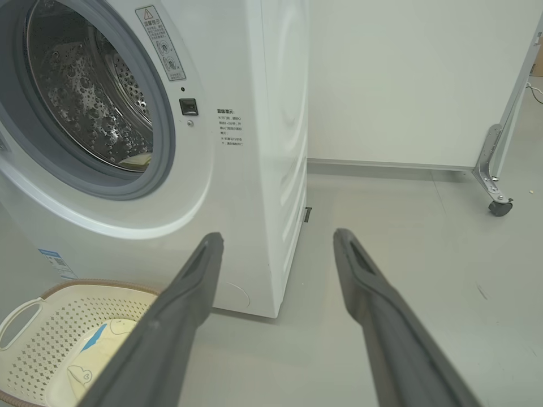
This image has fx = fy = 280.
Q1. Estimate how far the white wall panel located at x=416, y=85 lies from the point at x=285, y=372 in the physical scene.
[A] 237 mm [B] 445 mm [C] 126 mm [D] 834 mm
A1. [D] 834 mm

Q2. Looking from the camera, how much further away is the white wall panel located at x=416, y=85 than the point at x=258, y=254?
[A] 75 mm [B] 763 mm [C] 352 mm [D] 162 mm
A2. [C] 352 mm

Q3. Find the distance between the point at x=27, y=389 and the camera.
[A] 223 mm [B] 480 mm
A3. [B] 480 mm

Q4. I want to know how far the point at x=31, y=19 is from the point at x=258, y=254.
[A] 752 mm [B] 507 mm
A4. [B] 507 mm

Q5. How far back from the lens is the point at x=285, y=372?
[A] 1090 mm [B] 2272 mm [C] 523 mm
A5. [C] 523 mm

